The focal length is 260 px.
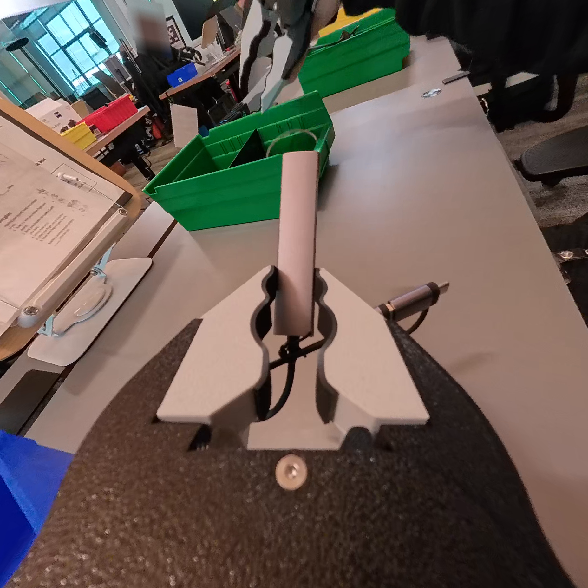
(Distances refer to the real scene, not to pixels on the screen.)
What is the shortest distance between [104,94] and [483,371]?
6.80 metres

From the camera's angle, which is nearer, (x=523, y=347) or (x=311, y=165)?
(x=311, y=165)

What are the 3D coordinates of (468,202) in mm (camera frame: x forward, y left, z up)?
(305, -208, 109)

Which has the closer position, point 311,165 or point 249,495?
point 249,495

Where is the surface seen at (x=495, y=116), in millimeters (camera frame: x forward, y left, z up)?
(902, -703, 617)

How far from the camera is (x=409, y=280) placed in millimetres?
268

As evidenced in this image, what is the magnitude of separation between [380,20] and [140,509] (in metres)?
1.06

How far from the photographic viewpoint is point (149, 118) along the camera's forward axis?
4.52m

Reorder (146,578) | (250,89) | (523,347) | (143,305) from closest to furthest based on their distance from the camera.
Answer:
(146,578) → (523,347) → (143,305) → (250,89)

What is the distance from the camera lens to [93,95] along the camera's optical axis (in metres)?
4.62

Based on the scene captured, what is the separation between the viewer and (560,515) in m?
0.14

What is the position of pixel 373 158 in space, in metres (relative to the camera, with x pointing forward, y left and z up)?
(0.441, -0.136, 0.232)

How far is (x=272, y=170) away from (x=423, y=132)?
0.928 ft

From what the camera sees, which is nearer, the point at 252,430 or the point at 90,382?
the point at 252,430

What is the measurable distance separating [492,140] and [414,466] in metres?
0.47

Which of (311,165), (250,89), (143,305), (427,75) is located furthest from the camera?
(427,75)

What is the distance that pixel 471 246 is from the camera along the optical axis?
26.7 centimetres

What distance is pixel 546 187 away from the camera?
119.1 centimetres

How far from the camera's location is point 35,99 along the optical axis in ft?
15.54

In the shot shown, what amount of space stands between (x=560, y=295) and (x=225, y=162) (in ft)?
1.99

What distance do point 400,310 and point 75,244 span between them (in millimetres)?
429

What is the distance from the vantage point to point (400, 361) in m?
0.08

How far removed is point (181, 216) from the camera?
0.48 meters
